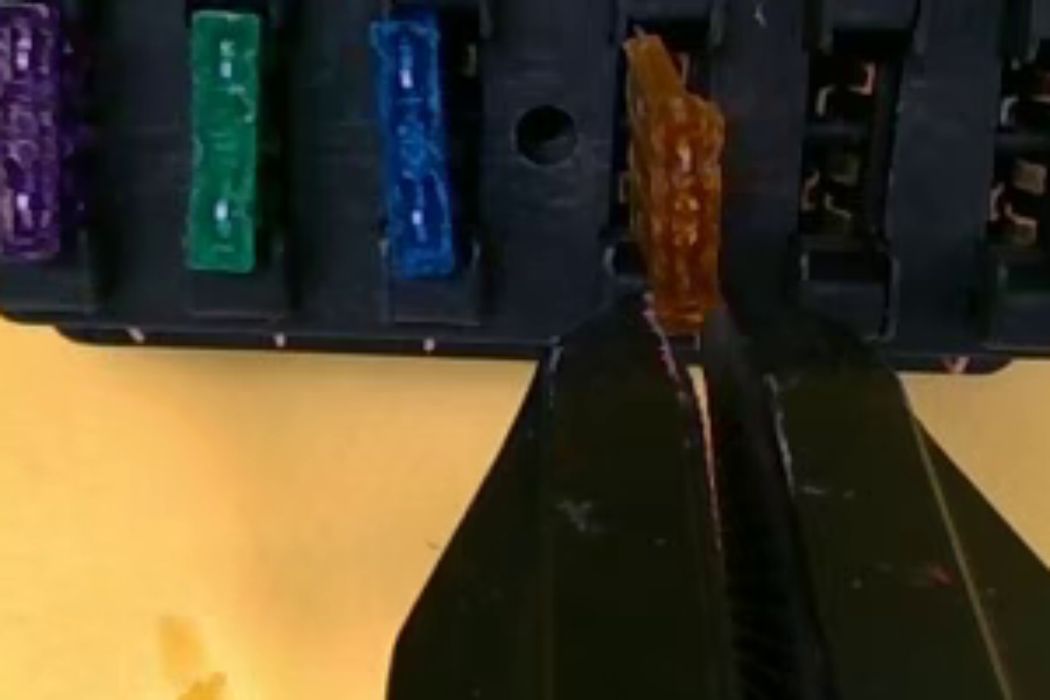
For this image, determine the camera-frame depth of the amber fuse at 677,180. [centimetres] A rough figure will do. Around 11 centimetres
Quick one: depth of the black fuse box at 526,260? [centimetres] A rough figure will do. Around 12 centimetres
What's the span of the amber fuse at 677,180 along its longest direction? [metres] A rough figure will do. Around 0.02 metres
